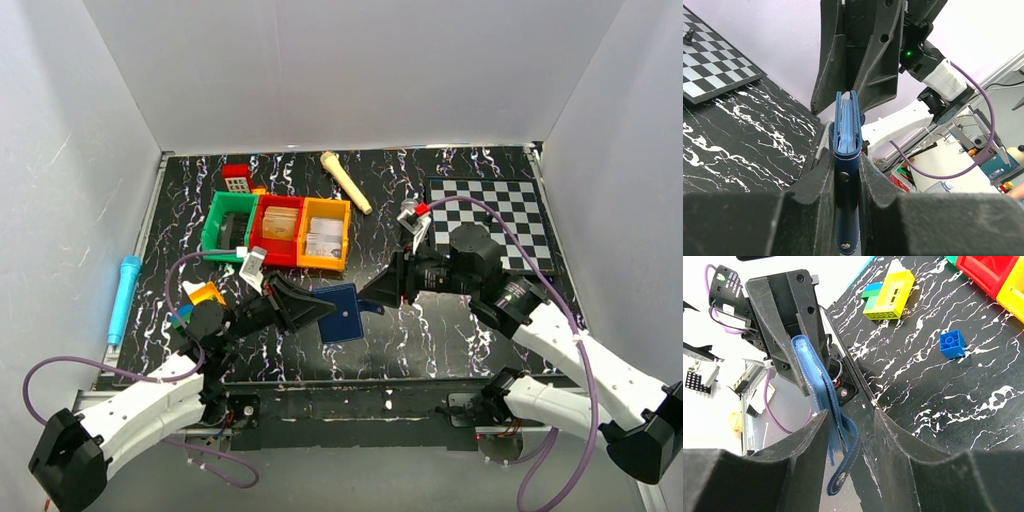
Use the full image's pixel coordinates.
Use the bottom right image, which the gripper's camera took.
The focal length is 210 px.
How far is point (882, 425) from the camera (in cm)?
11.1
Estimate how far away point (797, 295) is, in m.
0.205
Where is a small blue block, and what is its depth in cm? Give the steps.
Location: (952, 344)
Endpoints: (949, 331), (954, 358)
Apparent size = sqrt((954 - 949)**2 + (358 - 331)**2) = 27 px
True size ~ 4.9 cm
Depth = focal length * true size / apparent size = 210 * 4.9 / 27 = 38.1 cm
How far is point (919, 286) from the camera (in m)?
0.482
